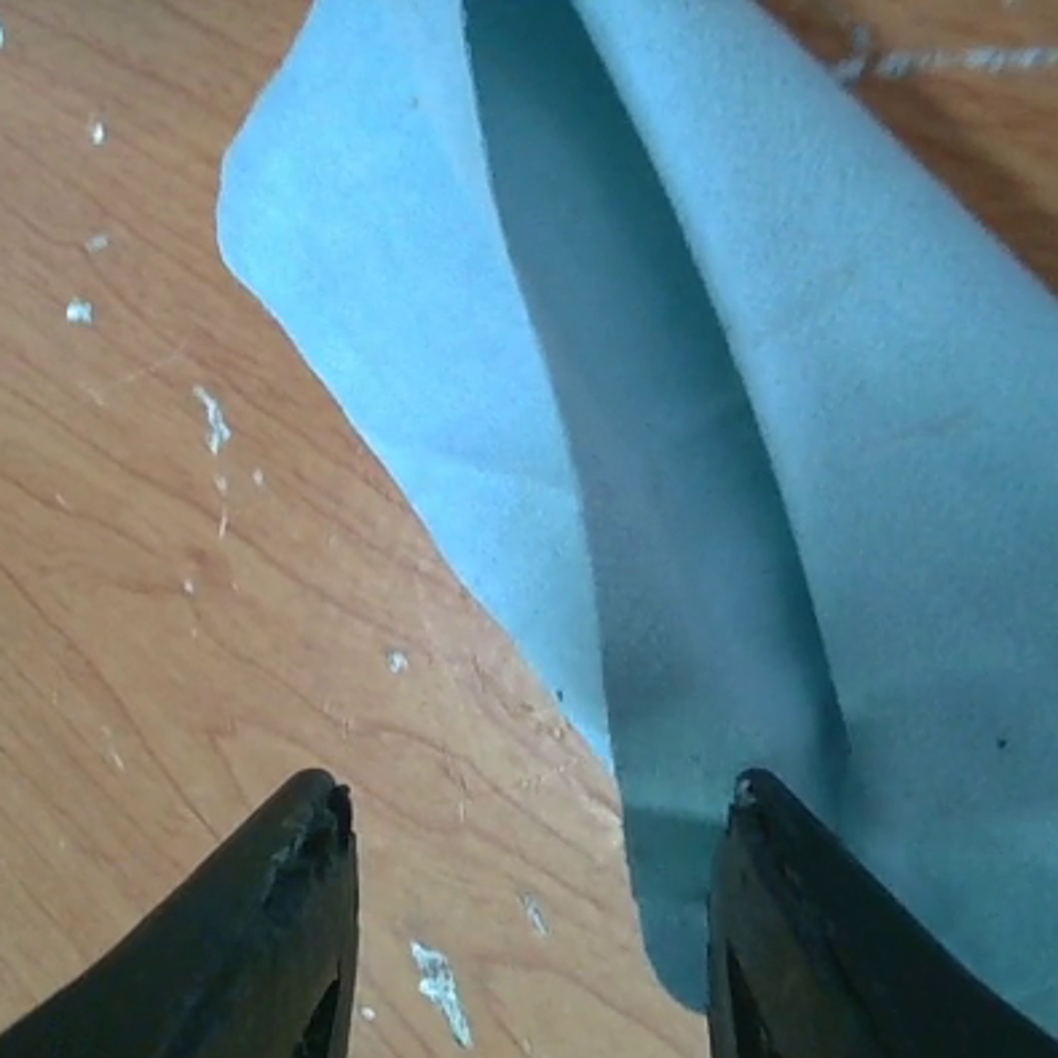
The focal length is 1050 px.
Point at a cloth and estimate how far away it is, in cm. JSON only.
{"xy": [804, 496], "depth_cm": 9.6}
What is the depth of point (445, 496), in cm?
12.5
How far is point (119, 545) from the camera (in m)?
0.160
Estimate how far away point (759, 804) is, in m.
0.084
